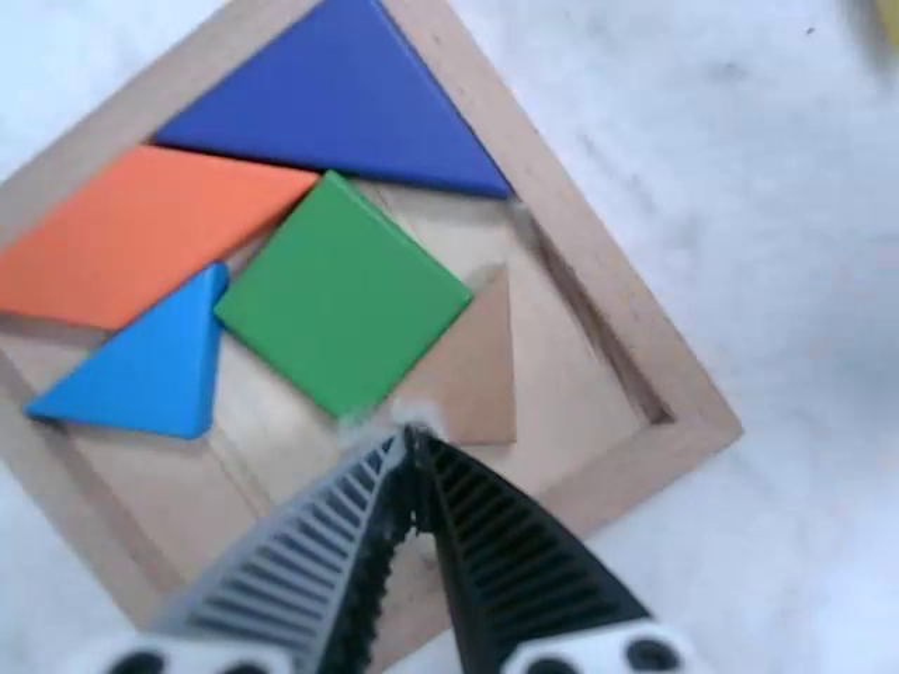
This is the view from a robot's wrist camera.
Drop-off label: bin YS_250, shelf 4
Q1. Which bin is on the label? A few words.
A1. Bin YS_250

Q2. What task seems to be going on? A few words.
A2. Assembling a shape puzzle

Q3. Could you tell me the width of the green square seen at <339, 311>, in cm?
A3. 3.5 cm

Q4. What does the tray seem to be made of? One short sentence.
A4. It seems to be made of wood.

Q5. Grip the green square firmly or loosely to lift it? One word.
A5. Firmly

